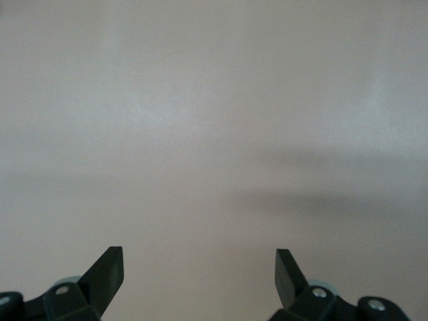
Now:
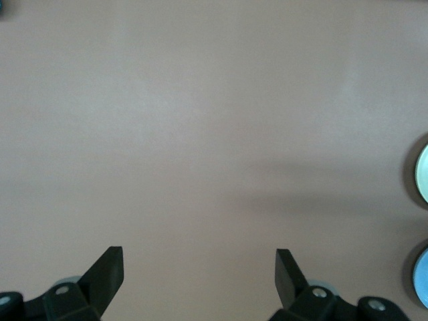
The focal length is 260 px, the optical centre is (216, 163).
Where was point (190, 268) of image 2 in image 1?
[184, 308]
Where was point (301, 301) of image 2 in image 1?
on the gripper
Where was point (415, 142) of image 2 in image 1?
out of view
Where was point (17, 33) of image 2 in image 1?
out of view
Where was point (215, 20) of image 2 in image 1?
[216, 24]
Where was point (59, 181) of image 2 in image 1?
[39, 206]
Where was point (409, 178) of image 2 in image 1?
out of view
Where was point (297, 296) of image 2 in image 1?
on the gripper
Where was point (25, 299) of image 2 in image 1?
on the gripper
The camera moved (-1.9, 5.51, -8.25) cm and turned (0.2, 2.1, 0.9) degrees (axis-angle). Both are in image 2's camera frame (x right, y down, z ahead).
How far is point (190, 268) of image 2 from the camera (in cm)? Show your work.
In image 1: (184, 308)
Lens distortion: small
Without the rotation = (184, 308) rotated by (-0.2, -2.1, -0.9) degrees = (177, 310)
Disparity in y = 310 - 268 = 42 px
Pixels from centre = 310 - 163 = 147 px
Depth = (focal length * move down - pixels from centre * move ahead) / disparity = (260 * 5.51 - 147 * (-8.25)) / 42 = (1432.6 - (-1212.75)) / 42 = 2645.35 / 42 = 63.0 cm
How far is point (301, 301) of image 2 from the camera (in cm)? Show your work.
In image 1: it moves with the camera, so can't triangulate
Depth by eye ~ 10.3 cm
